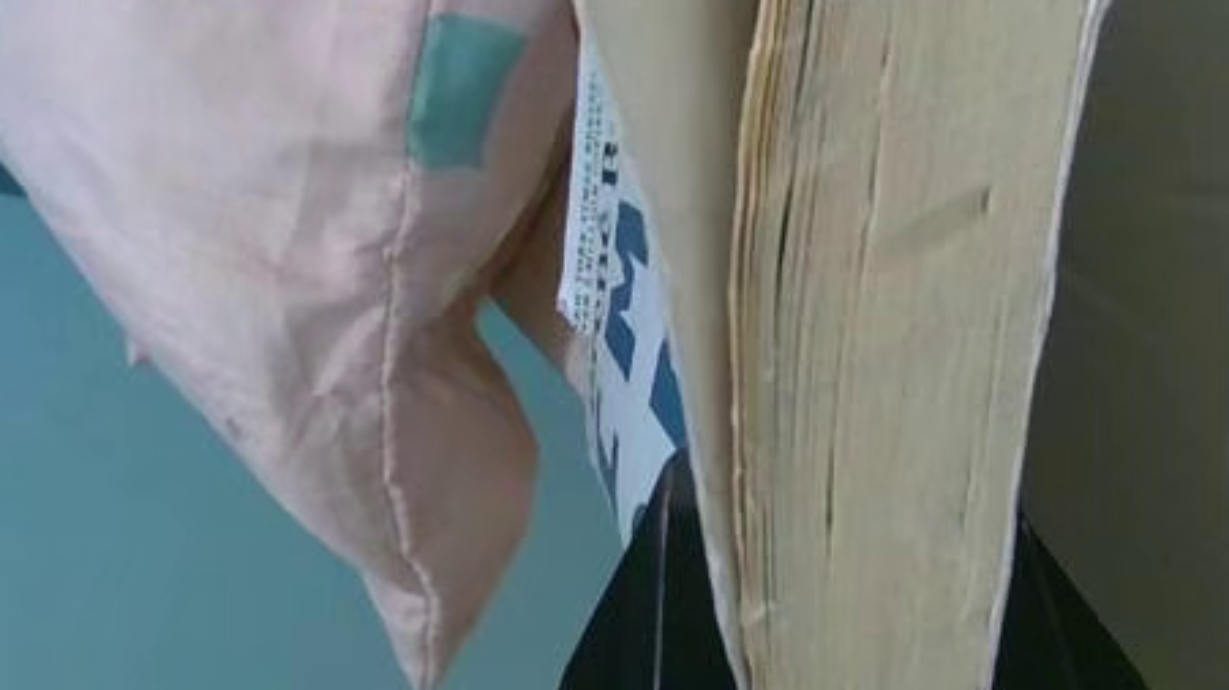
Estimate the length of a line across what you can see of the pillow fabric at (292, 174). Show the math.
True size: about 13.7 cm
Edge pixels: (17, 174), (551, 174)
Apparent size = 551 - 17 = 534 px
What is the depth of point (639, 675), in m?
0.07
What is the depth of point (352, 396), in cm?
28.7
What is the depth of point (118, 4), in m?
0.26
